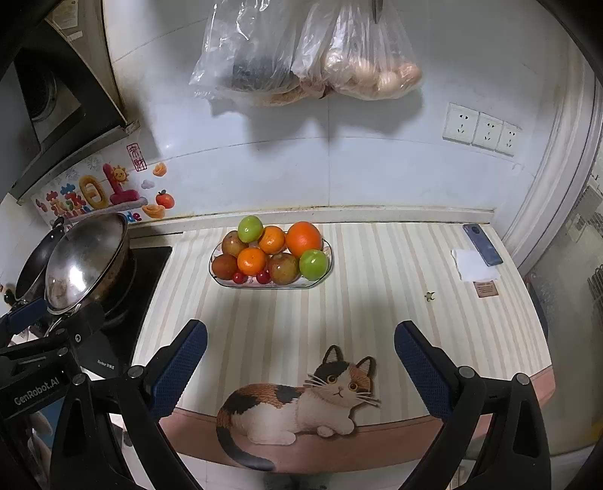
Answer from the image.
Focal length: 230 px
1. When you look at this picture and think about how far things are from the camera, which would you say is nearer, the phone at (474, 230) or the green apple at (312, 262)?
the green apple
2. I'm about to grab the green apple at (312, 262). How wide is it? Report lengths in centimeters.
about 5.5 centimeters
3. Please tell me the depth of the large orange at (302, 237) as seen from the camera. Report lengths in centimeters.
about 47.8 centimeters
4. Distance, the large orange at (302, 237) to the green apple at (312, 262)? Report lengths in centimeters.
about 6.9 centimeters
